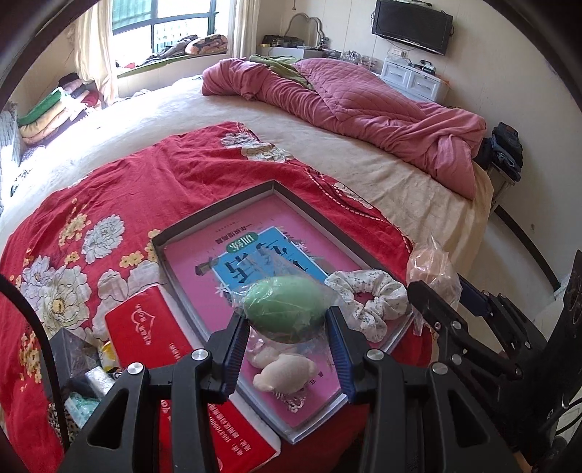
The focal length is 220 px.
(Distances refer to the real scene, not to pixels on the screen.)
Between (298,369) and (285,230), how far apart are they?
208 millimetres

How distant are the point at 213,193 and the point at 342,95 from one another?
56.6 cm

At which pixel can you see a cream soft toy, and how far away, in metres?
[286, 373], 0.179 metres

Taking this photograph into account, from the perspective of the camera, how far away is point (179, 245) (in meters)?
0.29

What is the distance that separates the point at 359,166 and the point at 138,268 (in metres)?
0.50

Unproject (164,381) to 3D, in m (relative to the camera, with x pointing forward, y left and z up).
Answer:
(0.064, 0.047, -0.048)

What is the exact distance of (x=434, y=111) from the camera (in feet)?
2.10

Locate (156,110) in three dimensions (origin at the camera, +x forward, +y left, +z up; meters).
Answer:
(0.733, 0.608, 0.665)

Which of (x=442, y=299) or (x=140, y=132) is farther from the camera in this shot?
(x=140, y=132)

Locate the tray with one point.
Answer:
[215, 222]

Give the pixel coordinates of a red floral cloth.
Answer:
(127, 189)

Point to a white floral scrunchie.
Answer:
(367, 298)

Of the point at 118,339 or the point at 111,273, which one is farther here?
the point at 111,273

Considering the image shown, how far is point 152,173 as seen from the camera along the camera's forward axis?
1.344 feet

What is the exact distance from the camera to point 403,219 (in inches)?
15.28

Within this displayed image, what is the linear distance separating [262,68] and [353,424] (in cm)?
110.8

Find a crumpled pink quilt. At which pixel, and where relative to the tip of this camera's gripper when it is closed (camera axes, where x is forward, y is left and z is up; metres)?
[363, 108], offset (0.444, -0.240, 0.500)

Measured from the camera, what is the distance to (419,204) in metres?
0.43

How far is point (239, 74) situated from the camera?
69.6 centimetres

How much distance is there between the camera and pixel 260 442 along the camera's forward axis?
0.375 ft

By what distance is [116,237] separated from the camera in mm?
302

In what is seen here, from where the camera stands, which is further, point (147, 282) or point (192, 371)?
point (147, 282)

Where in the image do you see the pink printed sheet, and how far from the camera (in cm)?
(254,239), 32.0 cm
